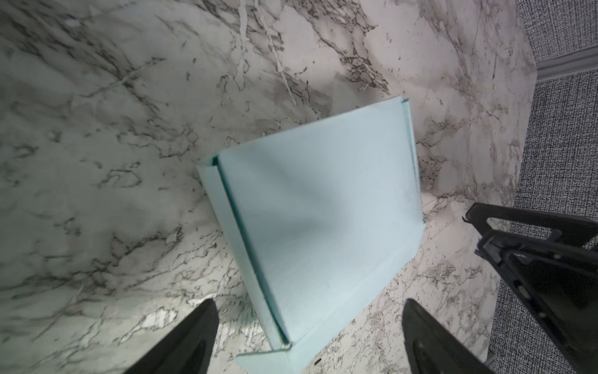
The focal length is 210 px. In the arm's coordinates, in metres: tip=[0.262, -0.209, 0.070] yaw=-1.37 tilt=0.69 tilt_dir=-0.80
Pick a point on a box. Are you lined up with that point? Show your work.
Box: pixel (323, 226)
Going straight down, the gripper lands at: (284, 292)
Gap right in the picture ≈ 0.026 m
Gap up in the picture ≈ 0.028 m
Picture right, in the arm's axes = (cos(yaw), sin(yaw)) = (cos(-1.37), sin(-1.37)) = (0.199, -0.980)
Picture up, in the arm's axes = (-sin(yaw), cos(yaw)) = (0.980, 0.199)
Move = gap right · picture right + gap up · picture up = 0.026 · (0.199, -0.980) + 0.028 · (0.980, 0.199) = (0.033, -0.020) m
New position = tip + move = (0.262, -0.209) + (0.033, -0.020) = (0.295, -0.229) m
Length of the move = √(0.033² + (-0.020)²) = 0.039 m
Lined up (within 0.02 m)? 0.039 ≥ 0.02, so no
